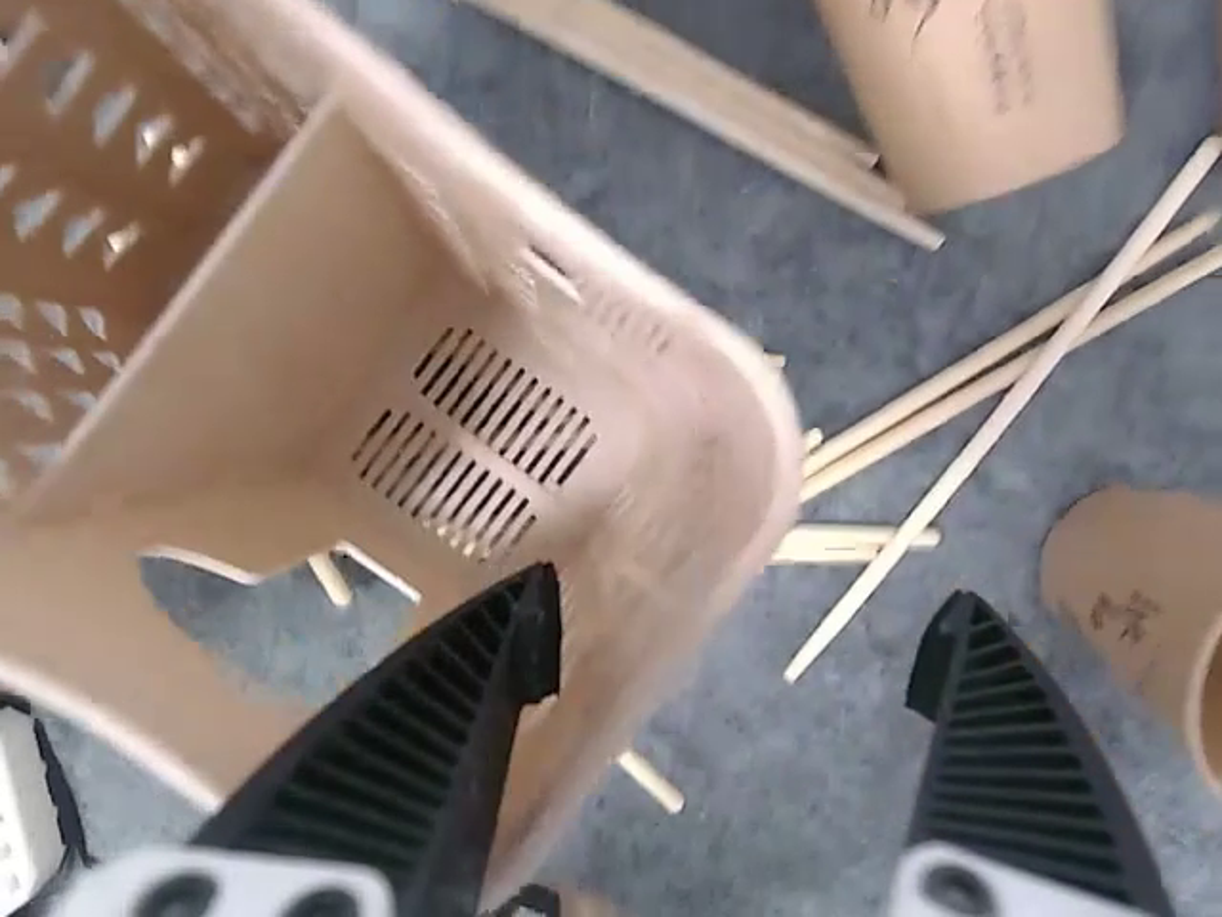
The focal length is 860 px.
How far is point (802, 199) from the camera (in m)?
0.252
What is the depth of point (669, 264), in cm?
25.4
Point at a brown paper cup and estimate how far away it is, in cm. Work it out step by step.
Position in the image: (986, 96)
Opposite edges: (860, 106), (1121, 106)
Size in the image = 1121 - 860 = 261 px
True size ≈ 6.2 cm
Distance = focal length * true size / size in the image = 860 * 6.2 / 261 = 20.4 cm
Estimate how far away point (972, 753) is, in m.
0.092
